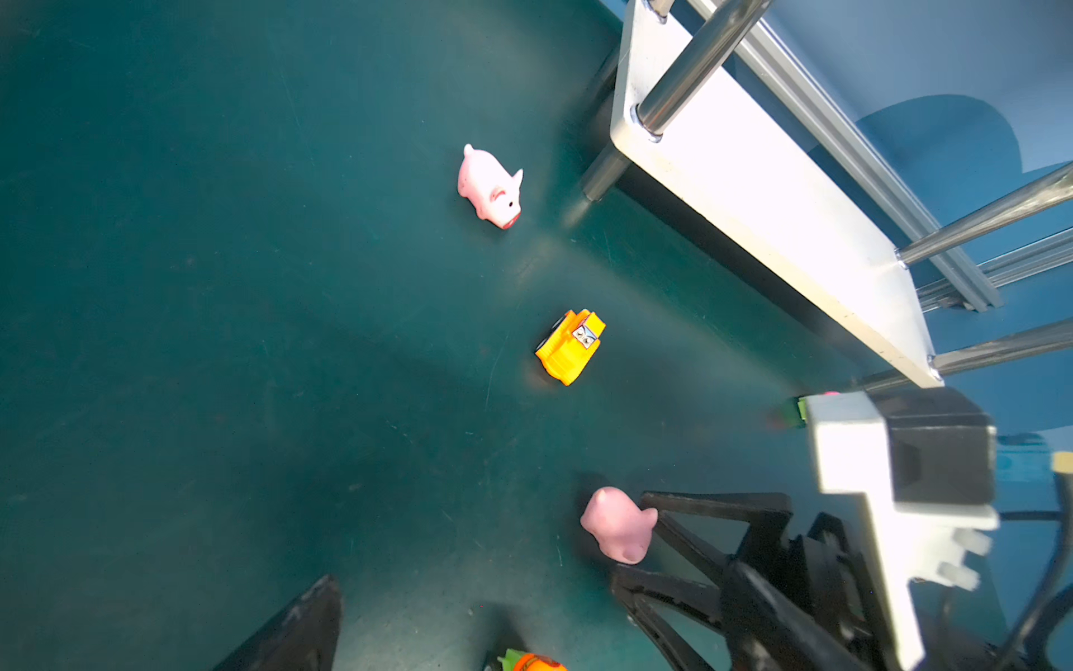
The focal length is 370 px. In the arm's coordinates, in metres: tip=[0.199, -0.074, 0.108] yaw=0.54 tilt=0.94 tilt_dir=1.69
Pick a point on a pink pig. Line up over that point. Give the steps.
Pink pig: pixel (489, 187)
Where the gripper would land: (418, 563)
Offset right in the image ≈ 0.017 m
Offset up in the image ≈ 0.197 m
Image right, in the arm's axes = (cos(yaw), sin(yaw)) = (cos(0.54), sin(0.54)) = (0.858, 0.514)
Image up, in the arm's axes = (-sin(yaw), cos(yaw)) = (-0.514, 0.858)
Move = offset right × image right + offset up × image up = 0.017 × (0.858, 0.514) + 0.197 × (-0.514, 0.858) = (-0.087, 0.178) m
New position = tip + move = (0.199, -0.074) + (-0.087, 0.178) = (0.112, 0.104) m
Distance to move = √((-0.087)² + 0.178²) = 0.198 m
Lined up to begin with (within 0.02 m)? 0.198 ≥ 0.02, so no
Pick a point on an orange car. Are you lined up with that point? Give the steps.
Orange car: pixel (564, 353)
Where the gripper would land: (418, 563)
Offset right in the image ≈ 0.070 m
Offset up in the image ≈ 0.104 m
Image right, in the arm's axes = (cos(yaw), sin(yaw)) = (cos(0.54), sin(0.54)) = (0.858, 0.514)
Image up, in the arm's axes = (-sin(yaw), cos(yaw)) = (-0.514, 0.858)
Move = offset right × image right + offset up × image up = 0.070 × (0.858, 0.514) + 0.104 × (-0.514, 0.858) = (0.007, 0.125) m
New position = tip + move = (0.199, -0.074) + (0.007, 0.125) = (0.206, 0.051) m
Distance to move = √(0.007² + 0.125²) = 0.125 m
Lined up (within 0.02 m)? 0.125 ≥ 0.02, so no
